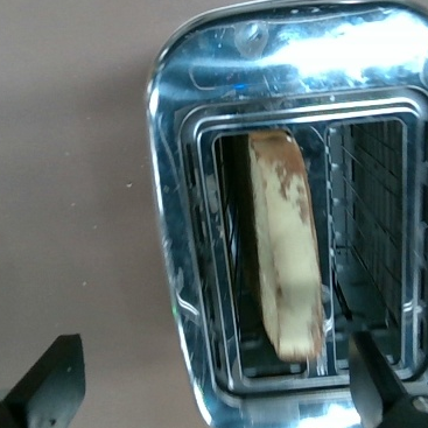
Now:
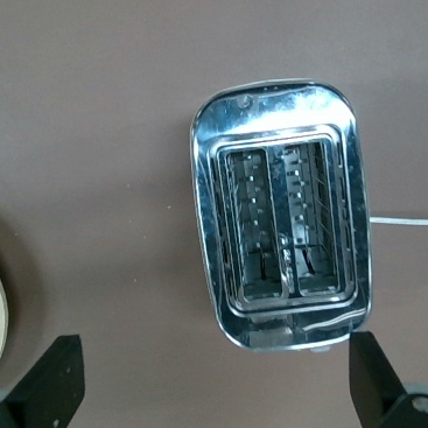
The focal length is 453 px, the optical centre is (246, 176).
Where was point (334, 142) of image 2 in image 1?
[420, 121]
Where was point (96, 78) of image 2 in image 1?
out of view
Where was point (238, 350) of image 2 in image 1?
hidden
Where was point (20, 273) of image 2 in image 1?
out of view
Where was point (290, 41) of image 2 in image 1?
out of view
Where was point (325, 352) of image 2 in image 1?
hidden
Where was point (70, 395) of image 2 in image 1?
on the gripper
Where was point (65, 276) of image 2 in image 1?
out of view
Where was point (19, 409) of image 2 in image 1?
on the gripper
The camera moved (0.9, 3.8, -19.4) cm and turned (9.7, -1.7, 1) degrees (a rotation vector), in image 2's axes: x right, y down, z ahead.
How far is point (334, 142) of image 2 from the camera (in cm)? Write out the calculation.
Same point in image 1: (420, 121)
Lens distortion: small
With the camera's turn undone = (420, 121) rotated by (-9.7, 1.7, -1) degrees = (434, 195)
Parallax in x = 434 − 334 = 100 px
Pixels from centre = 434 − 246 = 188 px
Depth = (focal length × move right − pixels from centre × move ahead) ÷ parallax = (453 × 0.9 − 188 × (-19.4)) ÷ 100 = (407.7 − (-3647.2)) ÷ 100 = 4054.9 ÷ 100 = 40.5 cm
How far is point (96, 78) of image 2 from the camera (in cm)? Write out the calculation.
Same point in image 1: out of view, so can't triangulate
Depth by eye ≈ 57.5 cm
